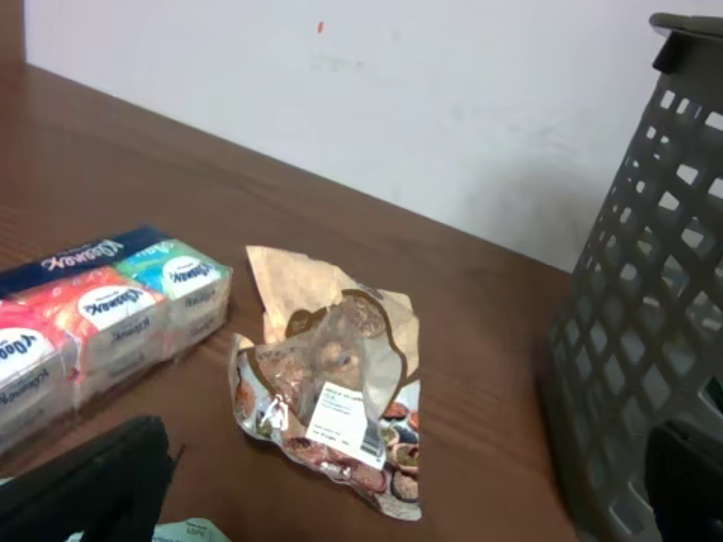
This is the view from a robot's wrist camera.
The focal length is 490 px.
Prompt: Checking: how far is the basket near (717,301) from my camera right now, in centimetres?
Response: The camera sees the basket near (717,301) at a depth of 19.8 centimetres.

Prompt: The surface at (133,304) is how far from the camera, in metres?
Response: The surface at (133,304) is at a depth of 0.271 metres.

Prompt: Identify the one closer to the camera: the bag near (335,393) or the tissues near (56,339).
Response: In the comparison between the bag near (335,393) and the tissues near (56,339), the closer to the camera is the tissues.

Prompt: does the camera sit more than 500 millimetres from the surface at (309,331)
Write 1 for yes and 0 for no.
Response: 0

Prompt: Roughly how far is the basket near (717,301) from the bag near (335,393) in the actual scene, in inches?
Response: Between the basket near (717,301) and the bag near (335,393), the distance is 8.1 inches.

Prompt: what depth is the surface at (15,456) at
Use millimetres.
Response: The estimated depth of the surface at (15,456) from the camera is 241 millimetres.

